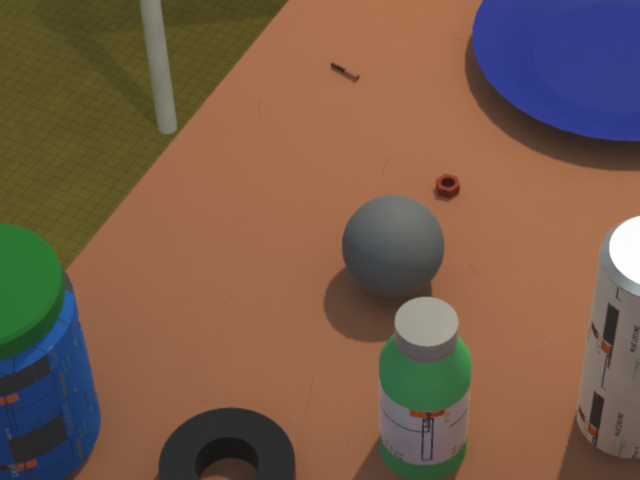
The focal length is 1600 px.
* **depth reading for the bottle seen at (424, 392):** 76.1 cm
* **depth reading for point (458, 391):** 76.7 cm
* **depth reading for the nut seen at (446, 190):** 94.2 cm
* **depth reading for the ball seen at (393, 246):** 85.6 cm
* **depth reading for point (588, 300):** 89.1 cm
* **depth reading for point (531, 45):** 102.8 cm
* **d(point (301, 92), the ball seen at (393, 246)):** 19.1 cm
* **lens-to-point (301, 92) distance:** 101.2 cm
